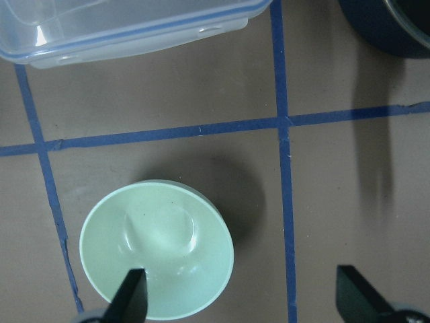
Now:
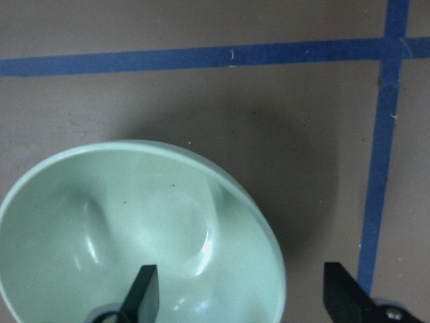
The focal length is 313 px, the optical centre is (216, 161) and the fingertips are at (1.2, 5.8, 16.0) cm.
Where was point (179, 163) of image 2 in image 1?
[175, 190]
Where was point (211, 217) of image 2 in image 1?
[195, 219]
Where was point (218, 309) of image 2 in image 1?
[201, 272]
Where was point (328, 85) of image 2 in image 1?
[252, 142]
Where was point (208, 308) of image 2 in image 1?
[196, 271]
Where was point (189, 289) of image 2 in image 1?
[185, 262]
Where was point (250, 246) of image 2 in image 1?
[216, 232]
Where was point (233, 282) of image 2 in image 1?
[209, 254]
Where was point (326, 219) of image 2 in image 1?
[262, 215]
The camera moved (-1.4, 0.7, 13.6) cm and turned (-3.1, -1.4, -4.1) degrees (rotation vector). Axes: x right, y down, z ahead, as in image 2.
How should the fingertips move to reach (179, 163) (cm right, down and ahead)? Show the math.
In image 1: (175, 190)
Lens distortion: small
Without the rotation = (175, 190) rotated by (3.1, 1.4, 4.1) degrees = (182, 170)
Parallax in y = 170 - 163 = 7 px, too small to triangulate
Depth ≈ 17.2 cm
Right of the camera = (x - centre x) * depth / focal length = (179 - 216) * 17.2 / 313 = -2.0 cm
Down from the camera = (y - centre y) * depth / focal length = (163 - 161) * 17.2 / 313 = 0.1 cm
From the fingertips = (right, down, depth) - fingertips = (-2.0, 0.1, 17.2) - (1.2, 5.8, 16.0) = (-3.2, -5.7, 1.2) cm
Would the fingertips close on that exact spot? no
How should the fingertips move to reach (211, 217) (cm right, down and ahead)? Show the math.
In image 1: (195, 219)
Lens distortion: small
Without the rotation = (195, 219) rotated by (3.1, 1.4, 4.1) degrees = (199, 200)
Parallax in y = 200 - 217 = -17 px
Pixels from centre = 200 - 161 = 39 px
Depth = (focal length * move down - pixels from centre * move ahead) / parallax = (313 * 0.7 - 39 * 13.6) / (-17) = (219.1 - 530.4) / (-17) = -311.3 / (-17) = 18.3 cm
Right of the camera = (x - centre x) * depth / focal length = (211 - 216) * 18.3 / 313 = -0.3 cm
Down from the camera = (y - centre y) * depth / focal length = (217 - 161) * 18.3 / 313 = 3.3 cm
From the fingertips = (right, down, depth) - fingertips = (-0.3, 3.3, 18.3) - (1.2, 5.8, 16.0) = (-1.5, -2.5, 2.3) cm
Would the fingertips close on that exact spot? no
